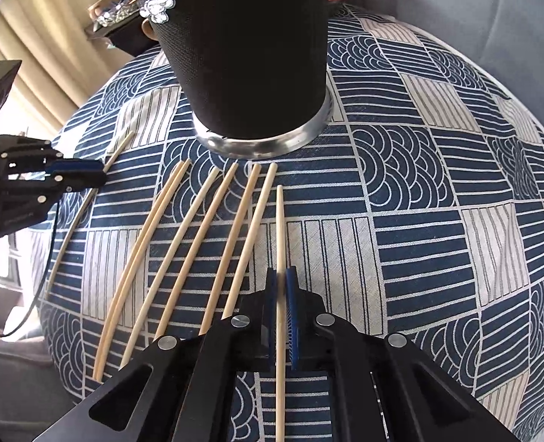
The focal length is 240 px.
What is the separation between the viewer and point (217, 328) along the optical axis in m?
0.075

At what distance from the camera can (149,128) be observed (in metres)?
0.186

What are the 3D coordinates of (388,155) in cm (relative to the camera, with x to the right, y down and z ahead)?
(8.3, -4.7, 14.9)

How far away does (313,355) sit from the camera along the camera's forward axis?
67 mm

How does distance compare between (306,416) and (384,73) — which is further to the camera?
(384,73)

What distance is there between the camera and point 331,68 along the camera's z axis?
18.7cm

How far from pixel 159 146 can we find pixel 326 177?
13.7 cm

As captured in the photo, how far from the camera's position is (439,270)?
0.386 ft

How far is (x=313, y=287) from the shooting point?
126mm

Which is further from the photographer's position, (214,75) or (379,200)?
(379,200)

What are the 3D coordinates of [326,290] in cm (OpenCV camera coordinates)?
(3.0, 3.9, 12.5)

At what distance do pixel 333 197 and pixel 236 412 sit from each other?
14.7cm

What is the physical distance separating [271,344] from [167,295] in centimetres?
9.0

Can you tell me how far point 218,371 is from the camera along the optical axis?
0.181ft

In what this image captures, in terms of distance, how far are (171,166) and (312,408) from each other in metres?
0.192

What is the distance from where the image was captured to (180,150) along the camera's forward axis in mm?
171

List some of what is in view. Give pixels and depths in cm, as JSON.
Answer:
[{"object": "tall black holder", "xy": [246, 50], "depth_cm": 8.8}, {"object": "worktop", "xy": [448, 207], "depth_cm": 13.0}]

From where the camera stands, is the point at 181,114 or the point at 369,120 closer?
the point at 369,120
